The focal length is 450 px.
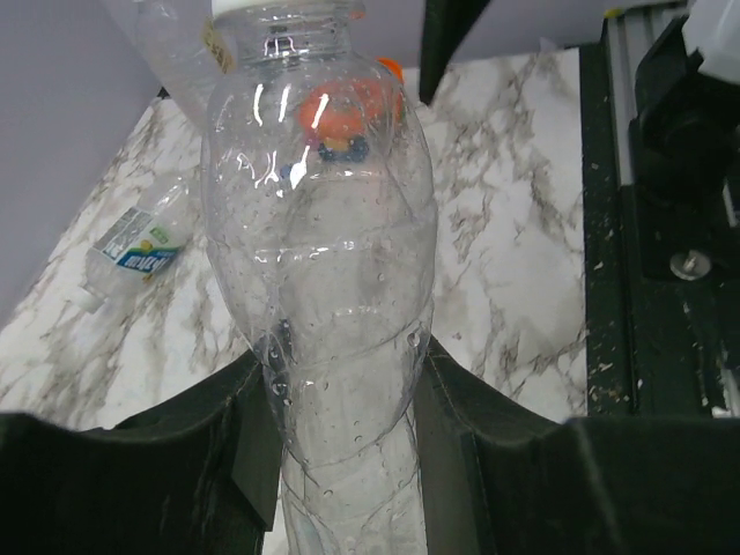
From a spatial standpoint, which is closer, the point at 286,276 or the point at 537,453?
the point at 537,453

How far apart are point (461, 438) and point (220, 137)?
0.239 feet

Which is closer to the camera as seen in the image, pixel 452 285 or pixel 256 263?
pixel 256 263

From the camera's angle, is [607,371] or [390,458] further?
[607,371]

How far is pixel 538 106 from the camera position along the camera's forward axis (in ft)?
1.780

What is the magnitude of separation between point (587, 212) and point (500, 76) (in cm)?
24.6

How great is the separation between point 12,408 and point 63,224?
11.35 inches

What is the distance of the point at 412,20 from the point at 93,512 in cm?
72.0

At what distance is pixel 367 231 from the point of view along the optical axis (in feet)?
0.280

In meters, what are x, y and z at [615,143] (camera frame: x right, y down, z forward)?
(0.265, -0.152, 0.490)

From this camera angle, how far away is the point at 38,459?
0.134 ft

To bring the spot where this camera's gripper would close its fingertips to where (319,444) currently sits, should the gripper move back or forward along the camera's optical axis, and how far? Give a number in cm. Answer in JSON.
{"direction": "back", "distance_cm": 5.0}

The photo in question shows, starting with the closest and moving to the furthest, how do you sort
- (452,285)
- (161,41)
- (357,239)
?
(357,239) < (452,285) < (161,41)

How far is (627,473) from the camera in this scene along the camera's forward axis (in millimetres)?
32

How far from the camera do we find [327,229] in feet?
0.274

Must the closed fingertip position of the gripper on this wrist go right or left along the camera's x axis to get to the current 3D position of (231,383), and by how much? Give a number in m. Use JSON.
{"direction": "left", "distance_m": 0.024}

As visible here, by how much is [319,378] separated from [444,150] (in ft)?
1.628

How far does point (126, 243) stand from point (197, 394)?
49.7 centimetres

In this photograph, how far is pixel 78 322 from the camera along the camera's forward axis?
1.840ft

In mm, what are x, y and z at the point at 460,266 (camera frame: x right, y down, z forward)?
(88, -16, 453)

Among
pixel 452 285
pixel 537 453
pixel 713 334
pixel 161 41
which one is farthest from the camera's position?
pixel 161 41

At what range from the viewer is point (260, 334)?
0.091m

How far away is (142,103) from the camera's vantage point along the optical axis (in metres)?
0.807

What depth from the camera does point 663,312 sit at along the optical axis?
1.238 feet

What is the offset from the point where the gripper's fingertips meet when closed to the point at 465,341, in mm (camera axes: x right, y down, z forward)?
(90, 34, 261)

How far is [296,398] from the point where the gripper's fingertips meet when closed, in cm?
5.6

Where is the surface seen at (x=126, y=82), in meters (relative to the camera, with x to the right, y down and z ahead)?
(-0.424, -0.345, 0.771)
